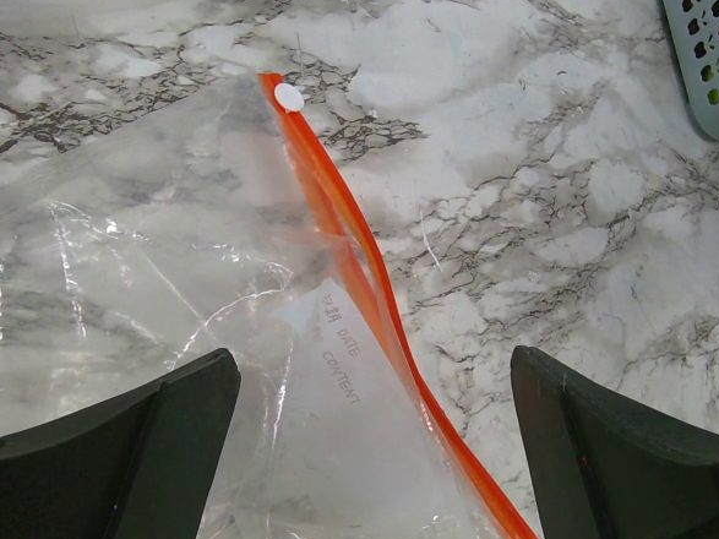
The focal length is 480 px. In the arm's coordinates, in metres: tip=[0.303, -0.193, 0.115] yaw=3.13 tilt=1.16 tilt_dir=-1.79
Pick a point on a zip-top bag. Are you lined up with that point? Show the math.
Zip-top bag: pixel (184, 304)
Spot straight below the gripper: (291, 378)
Gap right in the image ≈ -0.052 m
Gap up in the image ≈ 0.032 m
Image right, in the arm's axes = (cos(yaw), sin(yaw)) = (cos(3.13), sin(3.13)) = (-1.000, 0.012)
Image up, in the arm's axes = (-sin(yaw), cos(yaw)) = (-0.012, -1.000)
Move = gap right · image right + gap up · image up = -0.052 · (-1.000, 0.012) + 0.032 · (-0.012, -1.000) = (0.052, -0.033) m
New position = tip + move = (0.303, -0.193) + (0.052, -0.033) = (0.355, -0.226) m
Length of the move = √(0.052² + (-0.033)²) = 0.062 m
Lined up (within 0.02 m)? 0.062 ≥ 0.02, so no
